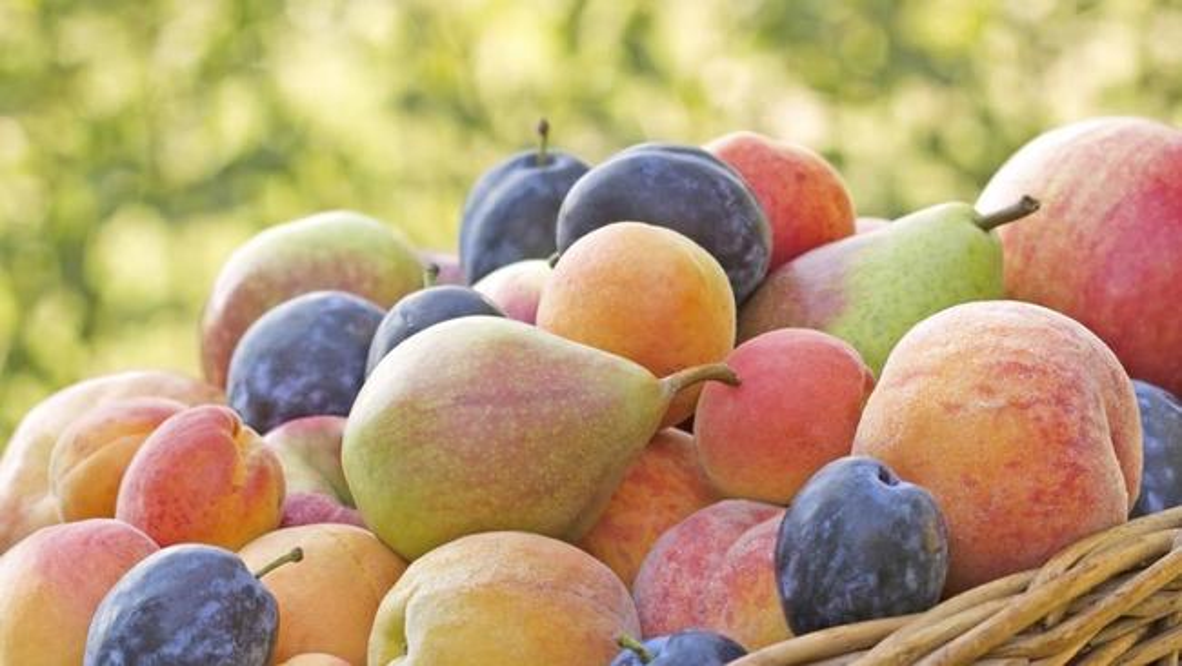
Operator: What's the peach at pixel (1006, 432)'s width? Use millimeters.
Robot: ~67 mm.
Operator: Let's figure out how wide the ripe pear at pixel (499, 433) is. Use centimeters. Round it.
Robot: ~6 cm.
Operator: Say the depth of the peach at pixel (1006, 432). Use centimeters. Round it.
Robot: ~62 cm.
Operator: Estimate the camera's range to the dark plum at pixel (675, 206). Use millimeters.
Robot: ~725 mm.
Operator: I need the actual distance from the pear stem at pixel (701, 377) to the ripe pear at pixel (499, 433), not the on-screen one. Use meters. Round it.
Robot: ~0.05 m.
